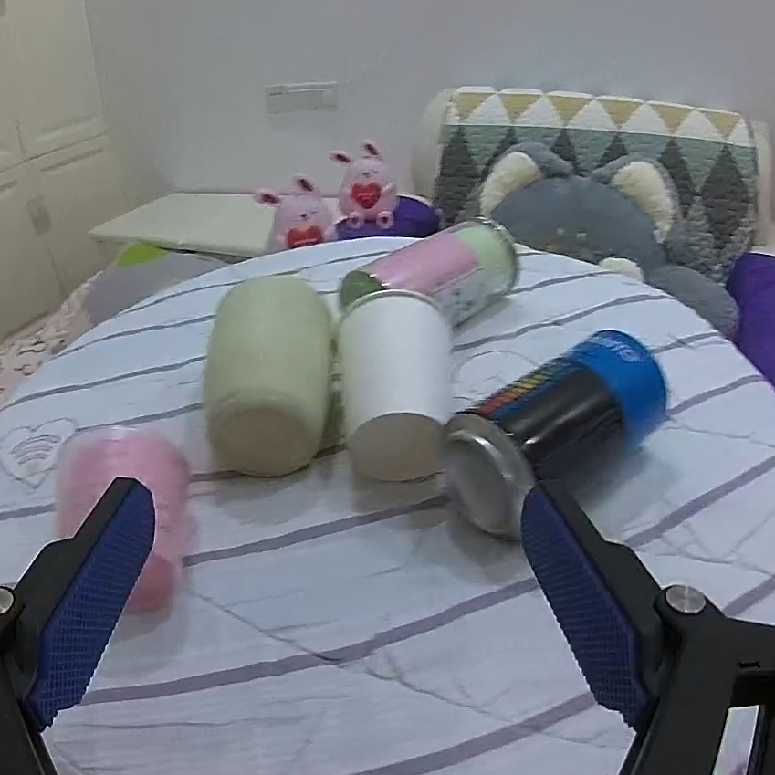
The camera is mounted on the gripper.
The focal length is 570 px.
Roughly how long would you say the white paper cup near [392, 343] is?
~10.6cm.
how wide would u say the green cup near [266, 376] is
~6.9cm.
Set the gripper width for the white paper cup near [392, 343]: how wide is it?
~5.6cm.
